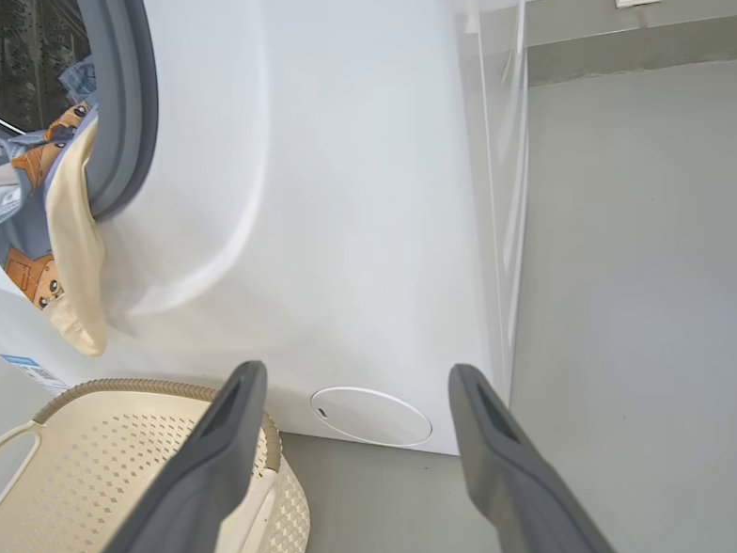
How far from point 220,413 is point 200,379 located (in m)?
0.381

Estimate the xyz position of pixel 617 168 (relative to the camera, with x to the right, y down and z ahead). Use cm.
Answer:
(33.5, -14.5, 64.0)

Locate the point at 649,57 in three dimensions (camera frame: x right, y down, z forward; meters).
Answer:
(0.442, -0.344, 0.751)

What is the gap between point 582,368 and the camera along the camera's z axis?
46.1 centimetres

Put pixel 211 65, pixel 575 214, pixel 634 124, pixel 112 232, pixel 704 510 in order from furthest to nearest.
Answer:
pixel 634 124
pixel 575 214
pixel 704 510
pixel 112 232
pixel 211 65

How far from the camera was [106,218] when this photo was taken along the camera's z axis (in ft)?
1.005

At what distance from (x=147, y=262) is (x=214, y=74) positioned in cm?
17.3

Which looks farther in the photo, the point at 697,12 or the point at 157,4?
the point at 697,12

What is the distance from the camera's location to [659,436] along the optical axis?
400 millimetres

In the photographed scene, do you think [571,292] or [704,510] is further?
[571,292]

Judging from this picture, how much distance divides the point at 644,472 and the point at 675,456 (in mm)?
29

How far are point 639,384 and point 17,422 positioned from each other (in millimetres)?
811

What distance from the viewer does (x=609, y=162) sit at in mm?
653

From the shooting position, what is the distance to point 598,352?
1.536 feet

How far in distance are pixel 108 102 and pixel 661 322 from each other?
0.509 metres

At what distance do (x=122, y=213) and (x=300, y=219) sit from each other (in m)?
0.143

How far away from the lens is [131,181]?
0.277 metres

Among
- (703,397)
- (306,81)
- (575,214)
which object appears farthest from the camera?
(575,214)

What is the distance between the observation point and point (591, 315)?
500 mm

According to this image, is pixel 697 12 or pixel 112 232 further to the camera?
pixel 697 12

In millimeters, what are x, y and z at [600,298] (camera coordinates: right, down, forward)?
(252, 24, 511)

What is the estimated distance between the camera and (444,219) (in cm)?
22.0

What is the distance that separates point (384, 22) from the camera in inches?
6.34
